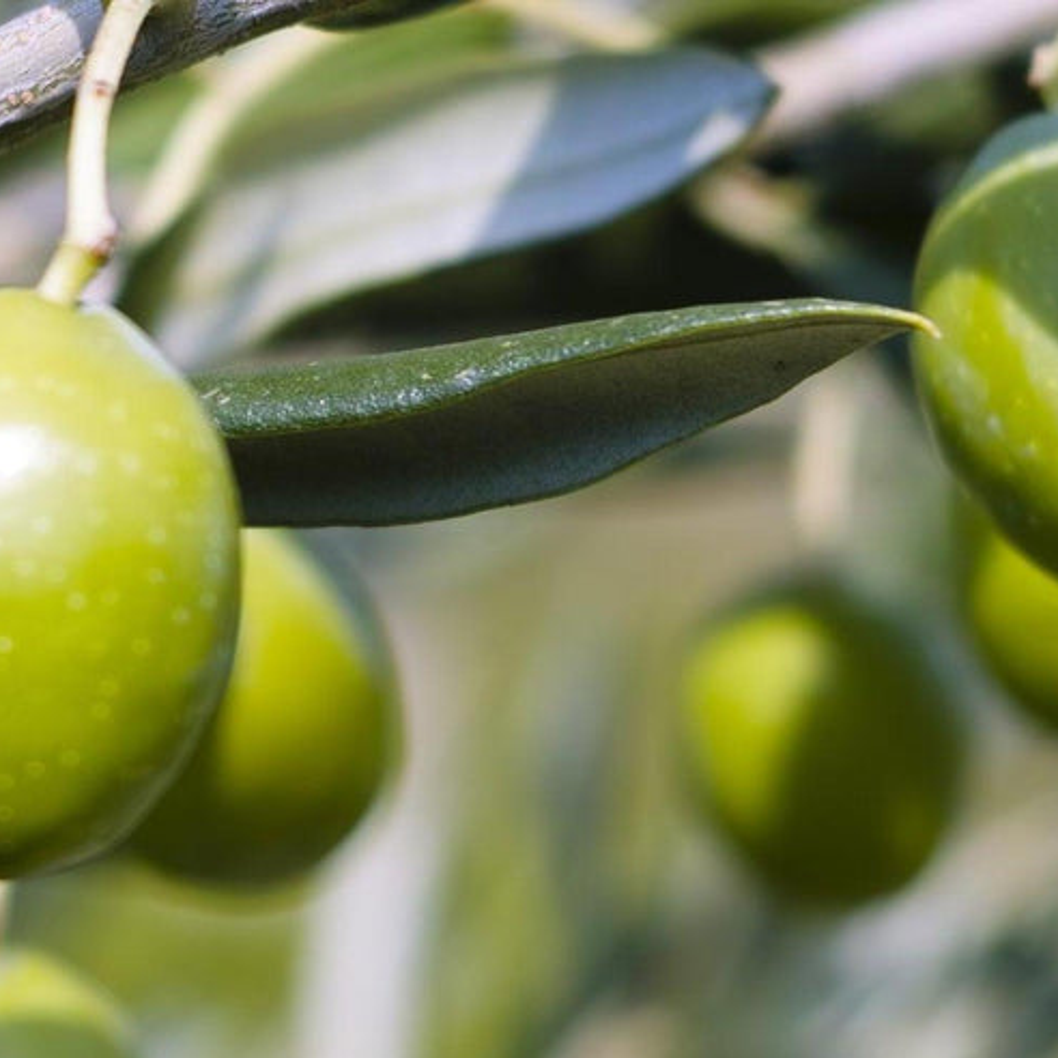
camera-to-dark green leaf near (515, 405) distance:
187 mm
